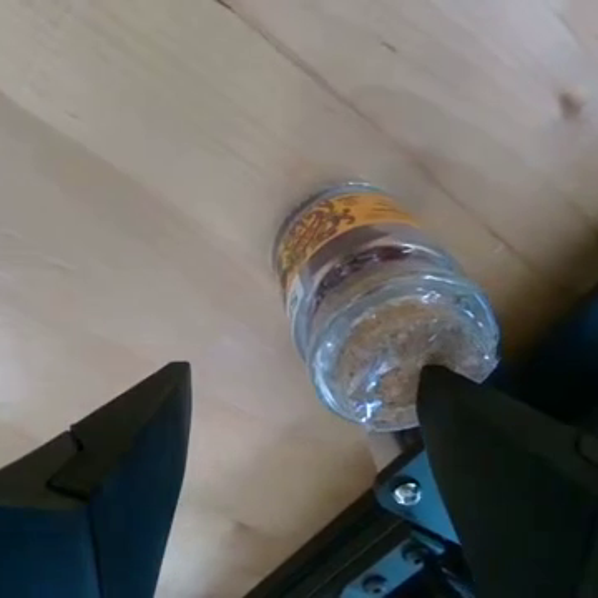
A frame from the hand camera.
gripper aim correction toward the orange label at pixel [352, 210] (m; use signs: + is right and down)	(0.012, -0.029)
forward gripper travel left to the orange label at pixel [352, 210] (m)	0.036
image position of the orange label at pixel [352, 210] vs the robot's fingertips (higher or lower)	higher
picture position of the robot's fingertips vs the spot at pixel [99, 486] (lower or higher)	higher
